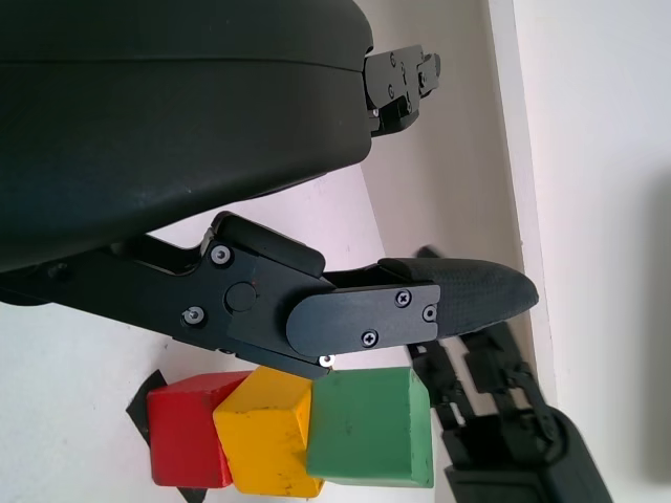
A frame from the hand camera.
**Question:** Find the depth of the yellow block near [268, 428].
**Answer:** Approx. 0.183 m

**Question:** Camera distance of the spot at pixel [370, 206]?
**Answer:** Approx. 0.705 m

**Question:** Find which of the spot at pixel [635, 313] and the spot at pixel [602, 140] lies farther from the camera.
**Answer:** The spot at pixel [635, 313]

